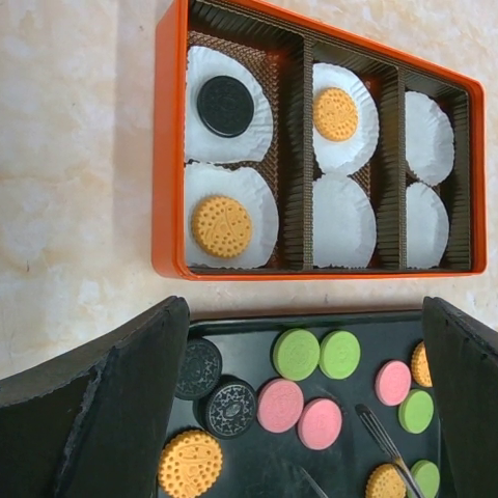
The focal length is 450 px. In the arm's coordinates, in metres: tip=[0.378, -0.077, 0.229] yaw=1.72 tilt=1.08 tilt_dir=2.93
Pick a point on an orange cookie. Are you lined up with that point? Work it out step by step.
Orange cookie: at (220, 218)
Where the gripper would land if lowered vertically: (141, 299)
Error right in the picture: about 0.052 m
Error up in the picture: about 0.062 m
Picture right, in the arm's axes = (cos(yaw), sin(yaw)) = (cos(1.72), sin(1.72)) = (-0.149, 0.989)
Picture up, in the arm's axes = (-sin(yaw), cos(yaw)) = (-0.989, -0.149)
Move = error right * picture right + error up * picture up = 0.052 * (-0.149, 0.989) + 0.062 * (-0.989, -0.149) = (-0.069, 0.042) m
New position = tip + move = (0.378, -0.077) + (-0.069, 0.042) = (0.309, -0.035) m
Length of the move = sqrt((-0.069)^2 + 0.042^2) = 0.081 m
Lined up (within 0.02 m)? 0.081 >= 0.02, so no
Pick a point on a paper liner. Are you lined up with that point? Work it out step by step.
Paper liner: at (217, 149)
Where the gripper would land if lowered vertically: (141, 299)
Error right in the picture: about 0.049 m
Error up in the picture: about 0.116 m
Picture right, in the arm's axes = (cos(yaw), sin(yaw)) = (cos(1.72), sin(1.72)) = (-0.149, 0.989)
Picture up, in the arm's axes = (-sin(yaw), cos(yaw)) = (-0.989, -0.149)
Move = error right * picture right + error up * picture up = 0.049 * (-0.149, 0.989) + 0.116 * (-0.989, -0.149) = (-0.122, 0.031) m
New position = tip + move = (0.378, -0.077) + (-0.122, 0.031) = (0.256, -0.046) m
Length of the move = sqrt((-0.122)^2 + 0.031^2) = 0.126 m
Lined up (within 0.02 m)? 0.126 >= 0.02, so no
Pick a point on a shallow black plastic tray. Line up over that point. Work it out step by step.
Shallow black plastic tray: at (264, 457)
Where the gripper would land if lowered vertically: (141, 299)
Error right in the picture: about 0.107 m
Error up in the picture: about -0.131 m
Picture right, in the arm's axes = (cos(yaw), sin(yaw)) = (cos(1.72), sin(1.72)) = (-0.149, 0.989)
Picture up, in the arm's axes = (-sin(yaw), cos(yaw)) = (-0.989, -0.149)
Move = error right * picture right + error up * picture up = 0.107 * (-0.149, 0.989) + (-0.131) * (-0.989, -0.149) = (0.114, 0.125) m
New position = tip + move = (0.378, -0.077) + (0.114, 0.125) = (0.492, 0.048) m
Length of the move = sqrt(0.114^2 + 0.125^2) = 0.169 m
Lined up before the move (within 0.02 m)? 0.169 >= 0.02, so no
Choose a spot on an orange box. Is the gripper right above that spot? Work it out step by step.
Orange box: at (248, 25)
Where the gripper would land if lowered vertically: (141, 299)
Error right in the picture: about 0.060 m
Error up in the picture: about 0.209 m
Picture right, in the arm's axes = (cos(yaw), sin(yaw)) = (cos(1.72), sin(1.72)) = (-0.149, 0.989)
Picture up, in the arm's axes = (-sin(yaw), cos(yaw)) = (-0.989, -0.149)
Move = error right * picture right + error up * picture up = 0.060 * (-0.149, 0.989) + 0.209 * (-0.989, -0.149) = (-0.216, 0.028) m
New position = tip + move = (0.378, -0.077) + (-0.216, 0.028) = (0.162, -0.049) m
Length of the move = sqrt((-0.216)^2 + 0.028^2) = 0.218 m
Lined up (within 0.02 m)? 0.218 >= 0.02, so no
